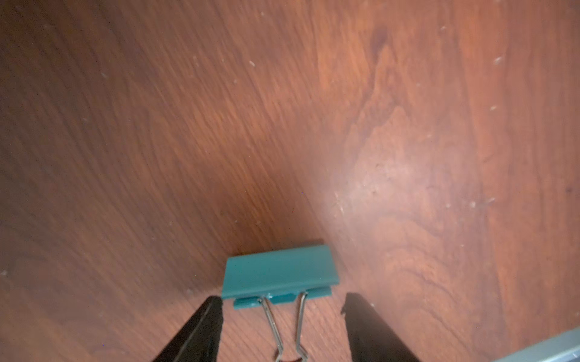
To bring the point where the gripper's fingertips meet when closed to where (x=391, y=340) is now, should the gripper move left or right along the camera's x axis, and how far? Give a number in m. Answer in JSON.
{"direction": "right", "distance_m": 0.033}

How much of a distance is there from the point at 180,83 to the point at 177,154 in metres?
0.028

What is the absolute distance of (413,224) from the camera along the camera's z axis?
0.109 metres

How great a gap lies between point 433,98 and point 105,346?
214 millimetres

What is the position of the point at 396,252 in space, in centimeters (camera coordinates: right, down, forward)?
(6.1, 3.5, 11.3)

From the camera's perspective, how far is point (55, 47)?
0.078m

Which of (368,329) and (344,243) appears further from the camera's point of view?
(344,243)

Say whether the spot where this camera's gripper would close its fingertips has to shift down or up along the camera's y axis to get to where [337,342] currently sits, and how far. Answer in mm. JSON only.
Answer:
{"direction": "down", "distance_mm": 42}

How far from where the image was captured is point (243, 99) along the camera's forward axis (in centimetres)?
8.7

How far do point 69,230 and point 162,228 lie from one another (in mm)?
44

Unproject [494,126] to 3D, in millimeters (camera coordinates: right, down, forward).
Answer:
(100, -26, 97)

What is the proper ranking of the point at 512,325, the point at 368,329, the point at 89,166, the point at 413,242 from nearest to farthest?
the point at 368,329, the point at 89,166, the point at 413,242, the point at 512,325

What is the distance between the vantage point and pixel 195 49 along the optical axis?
8.1cm

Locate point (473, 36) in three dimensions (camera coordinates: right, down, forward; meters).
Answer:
(0.079, -0.059, 0.085)

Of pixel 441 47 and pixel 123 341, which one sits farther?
pixel 123 341

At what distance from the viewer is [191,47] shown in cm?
8.0

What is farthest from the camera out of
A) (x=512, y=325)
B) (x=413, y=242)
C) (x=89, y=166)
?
(x=512, y=325)

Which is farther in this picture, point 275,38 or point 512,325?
point 512,325

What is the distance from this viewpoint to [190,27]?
79 mm

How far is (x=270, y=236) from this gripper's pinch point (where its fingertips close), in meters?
0.028

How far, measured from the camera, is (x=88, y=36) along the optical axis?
0.077m

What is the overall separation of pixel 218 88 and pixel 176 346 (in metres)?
0.088

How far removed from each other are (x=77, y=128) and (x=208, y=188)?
0.191ft

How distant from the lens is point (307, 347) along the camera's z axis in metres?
0.127

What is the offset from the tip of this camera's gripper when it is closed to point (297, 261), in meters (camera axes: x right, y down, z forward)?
(0.005, -0.016, 0.003)

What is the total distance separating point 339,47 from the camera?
84 millimetres

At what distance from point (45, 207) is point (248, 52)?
114 millimetres
